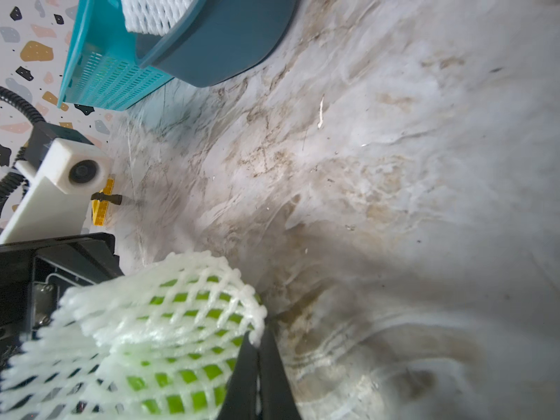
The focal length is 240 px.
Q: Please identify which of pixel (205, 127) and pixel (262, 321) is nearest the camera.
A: pixel (262, 321)
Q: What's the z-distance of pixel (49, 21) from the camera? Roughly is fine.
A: about 495 millimetres
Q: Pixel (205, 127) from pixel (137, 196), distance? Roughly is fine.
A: about 187 millimetres
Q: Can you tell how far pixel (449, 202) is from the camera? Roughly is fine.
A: about 97 millimetres
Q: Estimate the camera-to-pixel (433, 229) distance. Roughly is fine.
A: about 100 millimetres
